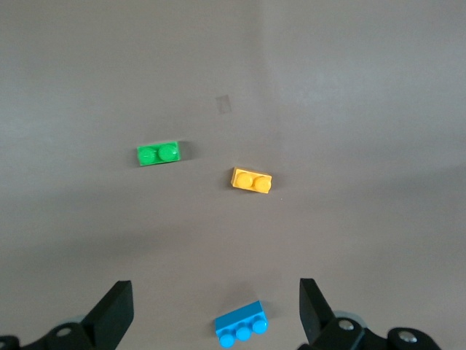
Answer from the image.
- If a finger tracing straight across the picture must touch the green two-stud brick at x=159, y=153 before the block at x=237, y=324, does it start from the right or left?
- left
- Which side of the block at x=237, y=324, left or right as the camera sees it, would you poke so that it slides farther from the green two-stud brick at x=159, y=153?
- left
